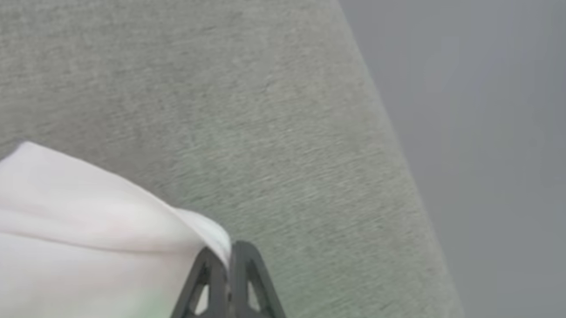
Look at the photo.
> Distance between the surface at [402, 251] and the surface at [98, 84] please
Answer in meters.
0.127
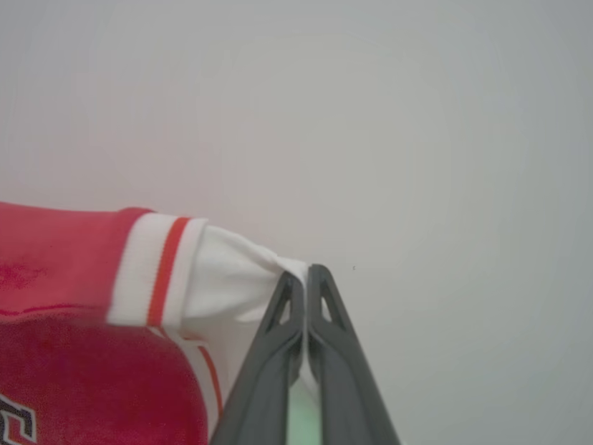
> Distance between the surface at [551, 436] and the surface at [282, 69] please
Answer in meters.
0.346
